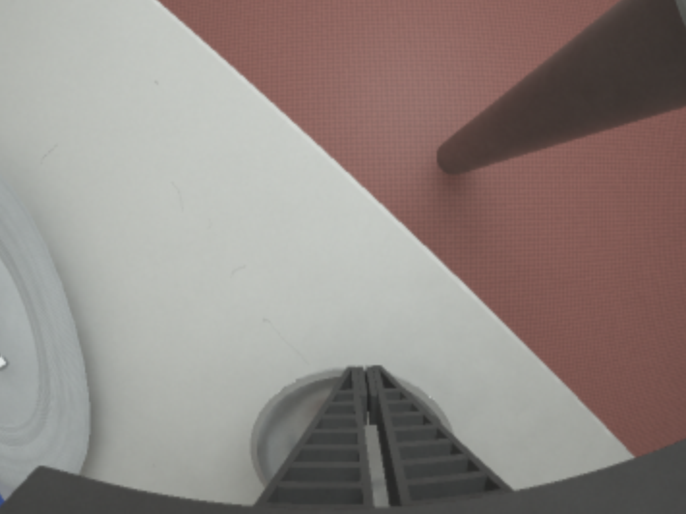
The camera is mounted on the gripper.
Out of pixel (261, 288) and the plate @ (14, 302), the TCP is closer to pixel (261, 288).
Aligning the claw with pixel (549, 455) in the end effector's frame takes 103mm to the right and 66mm down.
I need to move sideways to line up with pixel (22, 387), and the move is 213mm to the left.
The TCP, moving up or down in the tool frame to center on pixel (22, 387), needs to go 49mm down.
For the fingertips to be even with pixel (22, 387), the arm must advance 39mm.
